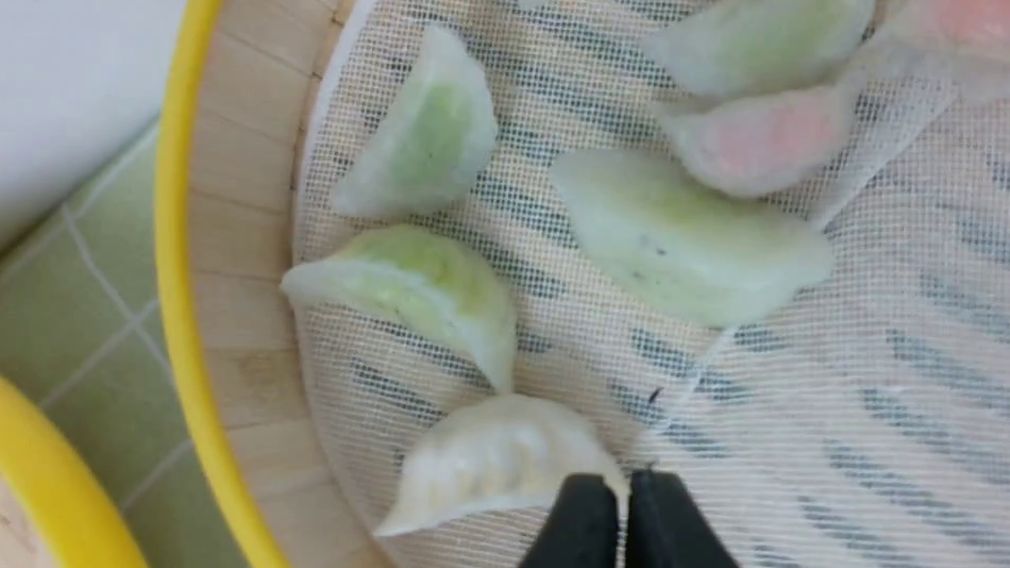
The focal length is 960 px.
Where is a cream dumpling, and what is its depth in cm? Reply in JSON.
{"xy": [487, 457], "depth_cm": 20.8}
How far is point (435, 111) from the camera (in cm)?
21.0
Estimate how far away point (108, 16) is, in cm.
24.2
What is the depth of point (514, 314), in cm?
21.6
